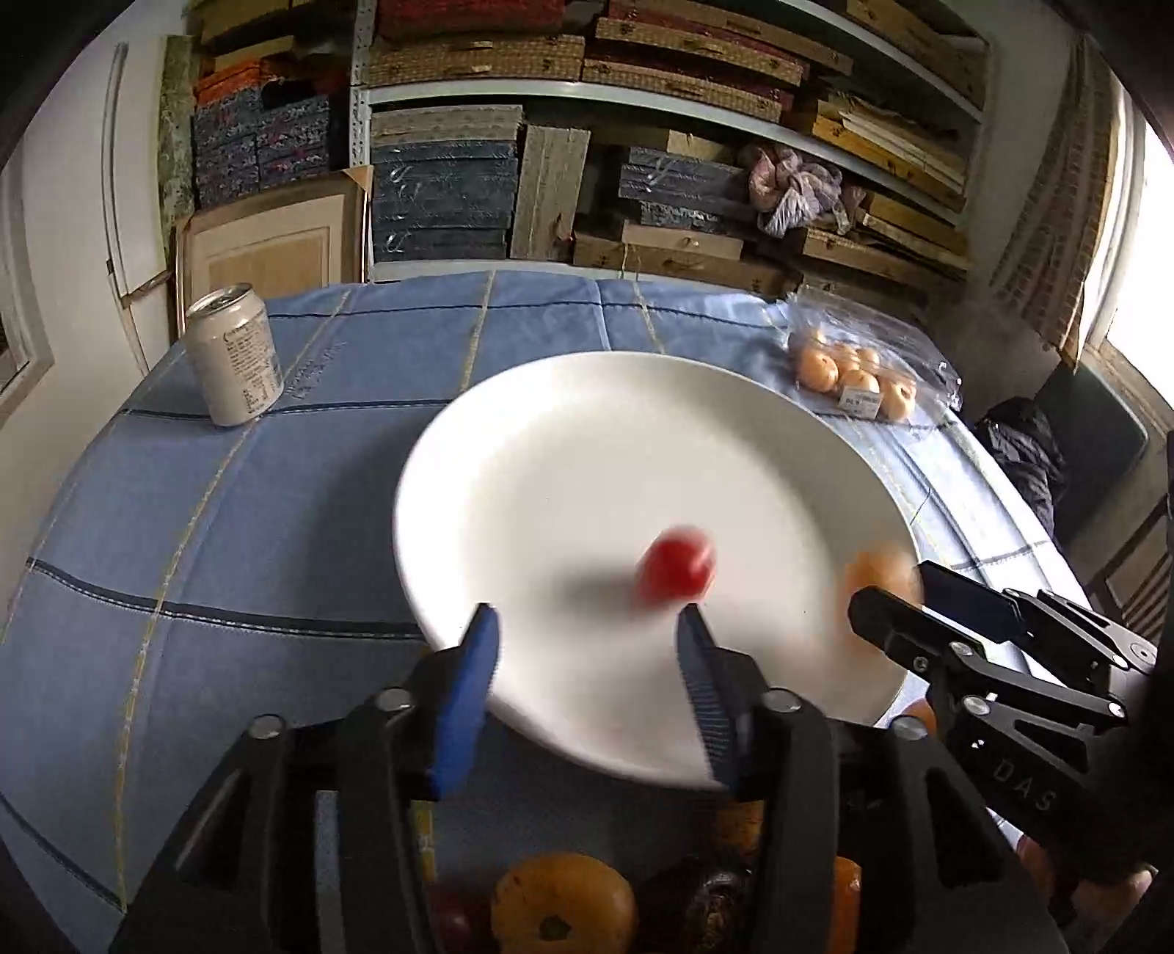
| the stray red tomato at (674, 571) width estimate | 0.031 m. |
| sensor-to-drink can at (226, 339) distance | 0.202 m. |
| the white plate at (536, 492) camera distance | 0.227 m. |
